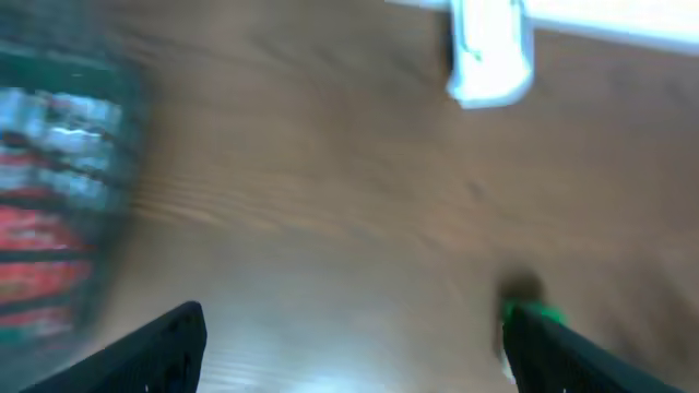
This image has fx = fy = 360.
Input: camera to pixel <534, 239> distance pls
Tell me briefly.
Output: Pixel <534, 239> sits 47.6 cm from the camera.
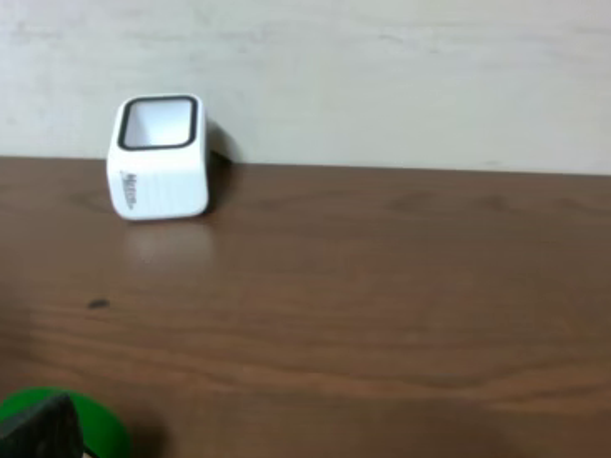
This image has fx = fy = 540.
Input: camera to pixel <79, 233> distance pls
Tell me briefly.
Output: Pixel <79, 233> sits 50.6 cm from the camera.
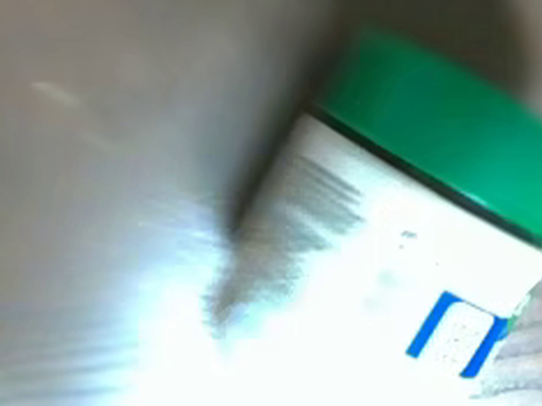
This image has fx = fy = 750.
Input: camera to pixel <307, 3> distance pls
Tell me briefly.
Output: Pixel <307, 3> sits 21.3 cm from the camera.
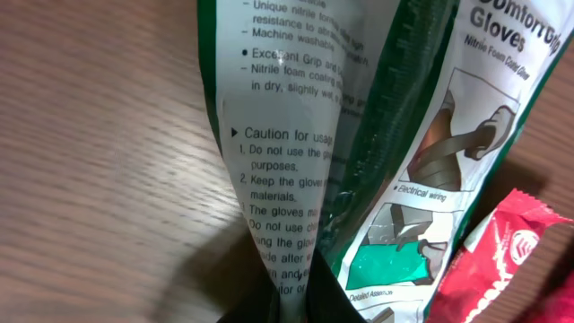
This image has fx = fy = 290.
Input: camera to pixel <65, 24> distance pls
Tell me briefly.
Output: Pixel <65, 24> sits 9.8 cm from the camera.
